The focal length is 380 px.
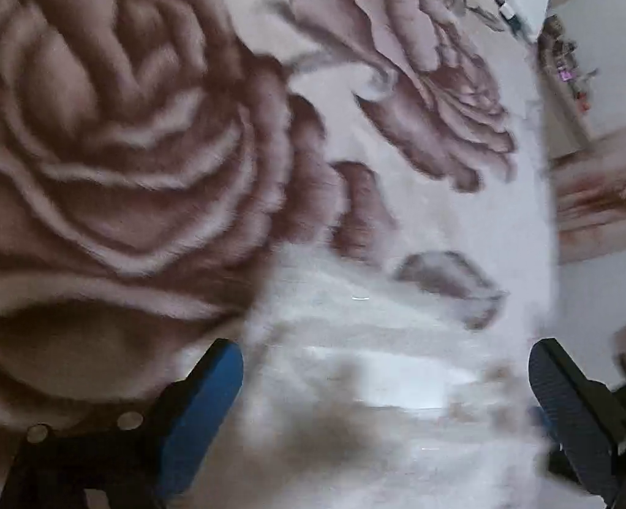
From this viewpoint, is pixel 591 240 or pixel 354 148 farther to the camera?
pixel 591 240

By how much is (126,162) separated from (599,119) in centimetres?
219.2

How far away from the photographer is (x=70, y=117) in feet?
0.705

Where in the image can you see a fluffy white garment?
(380,406)

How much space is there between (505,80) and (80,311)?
0.868 m

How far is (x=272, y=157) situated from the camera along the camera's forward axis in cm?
32.2

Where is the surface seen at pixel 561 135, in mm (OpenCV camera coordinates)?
(1031, -505, 1286)

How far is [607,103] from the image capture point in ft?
4.652

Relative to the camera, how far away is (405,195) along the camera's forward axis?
418mm

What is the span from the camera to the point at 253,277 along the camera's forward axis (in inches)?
11.39

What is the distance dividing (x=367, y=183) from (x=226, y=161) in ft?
0.514

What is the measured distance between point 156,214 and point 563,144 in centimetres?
166.6

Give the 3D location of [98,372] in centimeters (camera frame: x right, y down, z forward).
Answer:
(-13.9, 7.5, 20.6)

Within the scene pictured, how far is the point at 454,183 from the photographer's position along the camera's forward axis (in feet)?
1.592

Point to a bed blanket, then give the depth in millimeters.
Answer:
[93, 112], 227 millimeters

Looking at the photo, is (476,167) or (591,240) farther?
(591,240)

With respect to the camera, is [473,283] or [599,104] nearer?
[473,283]

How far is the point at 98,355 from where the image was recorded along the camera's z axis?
20.8cm

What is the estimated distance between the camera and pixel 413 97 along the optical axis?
471mm
